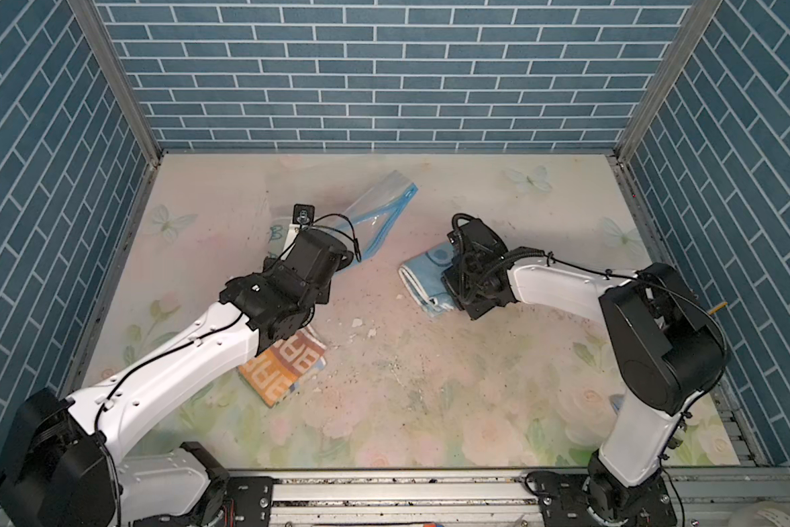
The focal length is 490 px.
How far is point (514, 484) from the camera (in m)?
0.784
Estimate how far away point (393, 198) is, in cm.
83.3
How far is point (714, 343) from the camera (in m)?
0.510
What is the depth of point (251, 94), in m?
1.135
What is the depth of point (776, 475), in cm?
79.3
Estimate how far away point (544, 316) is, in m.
0.959
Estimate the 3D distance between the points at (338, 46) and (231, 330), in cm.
69.4
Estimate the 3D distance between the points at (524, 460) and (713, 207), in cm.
60.5
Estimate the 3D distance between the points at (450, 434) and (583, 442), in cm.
22.0
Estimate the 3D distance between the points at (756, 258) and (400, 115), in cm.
74.6
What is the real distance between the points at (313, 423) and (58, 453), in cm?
44.5
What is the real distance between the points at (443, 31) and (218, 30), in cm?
46.2
